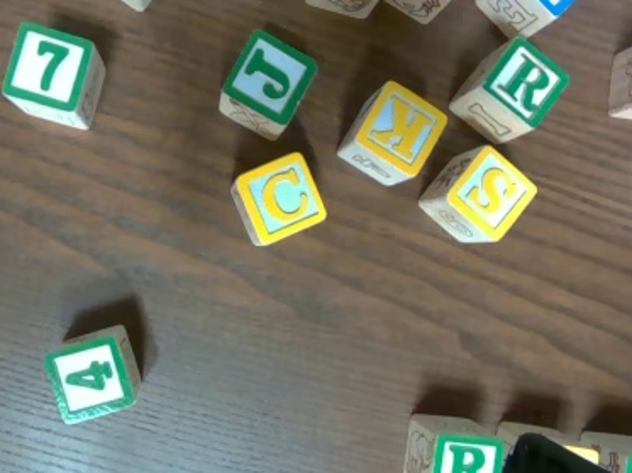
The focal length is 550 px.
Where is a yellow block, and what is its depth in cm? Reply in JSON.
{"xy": [275, 189], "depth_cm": 22.3}
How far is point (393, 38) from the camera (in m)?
0.255
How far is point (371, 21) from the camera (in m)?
0.254
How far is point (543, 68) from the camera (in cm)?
23.0
